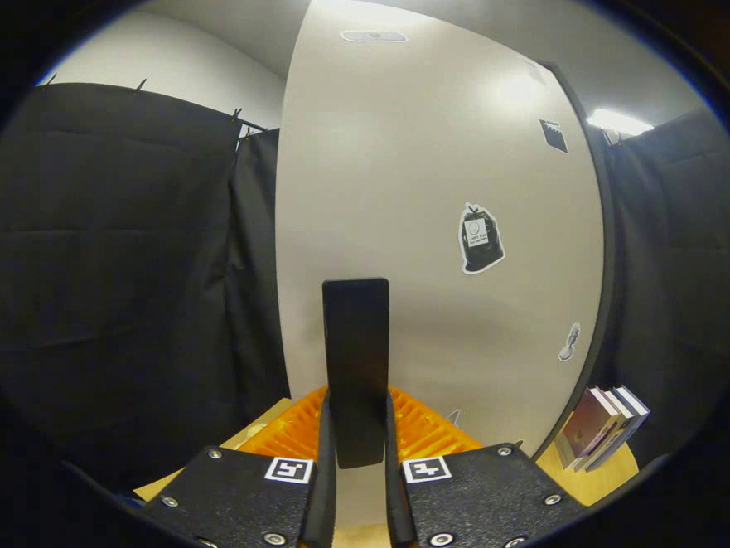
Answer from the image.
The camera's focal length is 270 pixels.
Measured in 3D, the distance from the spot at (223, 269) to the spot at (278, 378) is 513 mm.
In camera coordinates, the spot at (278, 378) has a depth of 895 mm.
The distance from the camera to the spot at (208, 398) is 756 mm.
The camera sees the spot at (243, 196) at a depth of 962 mm.
